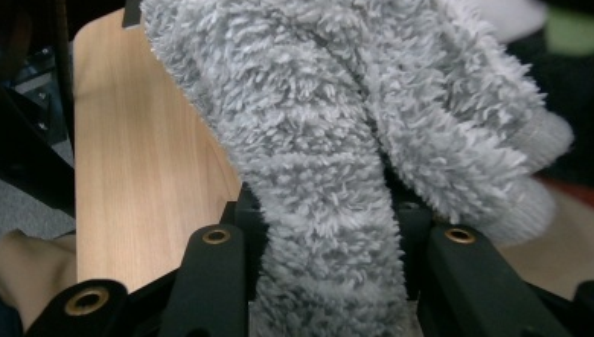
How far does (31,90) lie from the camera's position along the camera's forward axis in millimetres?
1273

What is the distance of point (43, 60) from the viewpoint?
1325 mm

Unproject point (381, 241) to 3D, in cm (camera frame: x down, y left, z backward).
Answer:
(1.6, -1.8, -7.2)

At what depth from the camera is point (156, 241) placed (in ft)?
0.824

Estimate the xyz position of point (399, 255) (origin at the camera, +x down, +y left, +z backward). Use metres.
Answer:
(0.020, -0.024, -0.076)

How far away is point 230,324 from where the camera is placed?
0.162ft

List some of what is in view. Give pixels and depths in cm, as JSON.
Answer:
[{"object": "cloth", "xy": [335, 98], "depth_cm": 7.3}]

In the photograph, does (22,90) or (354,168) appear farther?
(22,90)

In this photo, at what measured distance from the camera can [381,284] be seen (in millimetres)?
72

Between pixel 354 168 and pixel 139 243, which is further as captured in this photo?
pixel 139 243

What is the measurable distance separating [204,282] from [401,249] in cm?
4.5

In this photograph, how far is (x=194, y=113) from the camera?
0.954 feet

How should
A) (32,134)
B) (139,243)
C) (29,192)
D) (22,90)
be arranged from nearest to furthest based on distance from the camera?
1. (139,243)
2. (32,134)
3. (29,192)
4. (22,90)

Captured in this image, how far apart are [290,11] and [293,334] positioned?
7.1 cm

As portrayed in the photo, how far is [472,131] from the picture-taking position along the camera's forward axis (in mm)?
75

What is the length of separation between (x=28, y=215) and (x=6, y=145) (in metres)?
0.993

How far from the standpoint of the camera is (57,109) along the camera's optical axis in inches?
47.11

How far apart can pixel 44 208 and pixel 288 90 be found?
1.301m
